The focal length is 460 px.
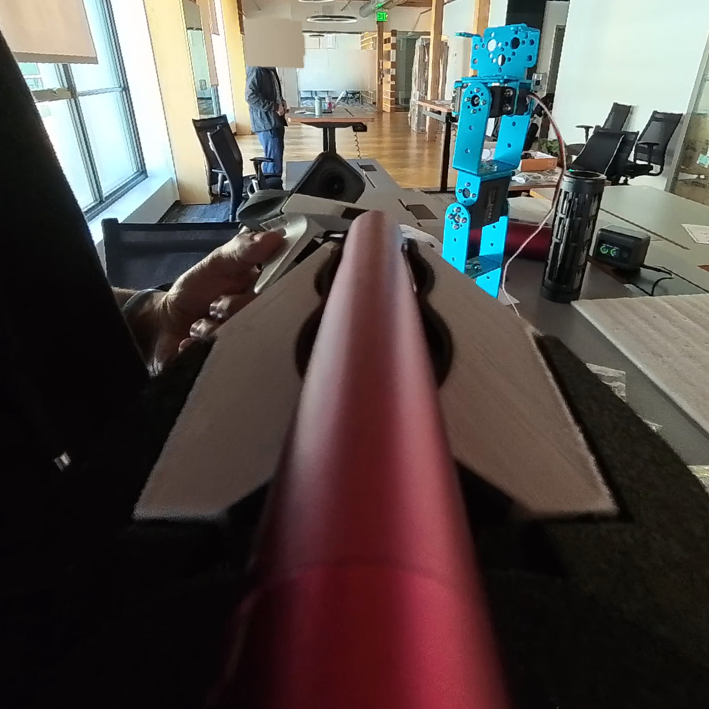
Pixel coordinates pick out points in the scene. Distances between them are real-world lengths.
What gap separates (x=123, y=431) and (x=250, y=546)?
3.2 centimetres

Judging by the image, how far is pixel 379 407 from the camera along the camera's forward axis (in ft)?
0.227

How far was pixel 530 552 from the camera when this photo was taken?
0.066 metres

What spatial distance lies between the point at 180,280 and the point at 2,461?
154 millimetres

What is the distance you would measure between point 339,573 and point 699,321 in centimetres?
71.0

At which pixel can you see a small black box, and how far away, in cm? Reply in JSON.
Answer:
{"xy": [618, 248], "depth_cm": 73.0}

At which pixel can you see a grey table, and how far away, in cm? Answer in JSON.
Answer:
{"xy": [663, 414], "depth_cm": 44.7}

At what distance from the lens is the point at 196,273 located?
304 mm

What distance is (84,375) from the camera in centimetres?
24.6

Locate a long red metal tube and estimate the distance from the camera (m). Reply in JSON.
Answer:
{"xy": [366, 485], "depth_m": 0.060}

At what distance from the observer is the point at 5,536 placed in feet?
0.616

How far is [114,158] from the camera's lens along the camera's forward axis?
4.046 metres

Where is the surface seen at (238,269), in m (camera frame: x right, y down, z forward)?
(-0.071, -0.055, 0.284)

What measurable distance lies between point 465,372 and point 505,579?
0.125ft

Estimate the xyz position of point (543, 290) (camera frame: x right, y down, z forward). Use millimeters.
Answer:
(282, -98, 660)

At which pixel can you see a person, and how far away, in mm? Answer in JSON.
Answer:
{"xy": [265, 124], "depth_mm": 3632}

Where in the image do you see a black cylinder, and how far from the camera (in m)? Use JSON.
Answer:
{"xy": [574, 236], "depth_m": 0.595}

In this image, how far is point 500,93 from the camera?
301 millimetres

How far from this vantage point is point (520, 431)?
0.246ft
